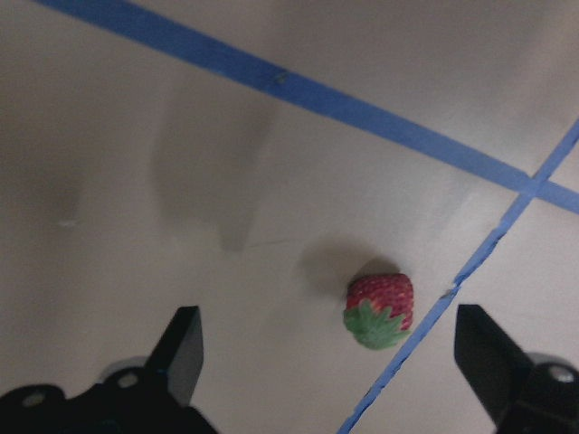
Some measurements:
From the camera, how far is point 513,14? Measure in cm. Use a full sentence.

The distance between the lens and point 513,14 is 15.3 cm.

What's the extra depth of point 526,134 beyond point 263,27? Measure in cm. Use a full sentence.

Relative to point 263,27, point 526,134 is further back by 5.1 cm.

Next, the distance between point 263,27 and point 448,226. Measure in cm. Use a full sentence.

Measured in 3D, the distance from point 263,27 to point 448,226 is 12.6 cm.

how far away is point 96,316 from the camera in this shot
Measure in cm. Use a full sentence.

The range from the camera to point 96,316 is 17.8 cm.

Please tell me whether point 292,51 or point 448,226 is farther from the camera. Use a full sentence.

As for point 292,51 and point 448,226, the farther away is point 448,226.

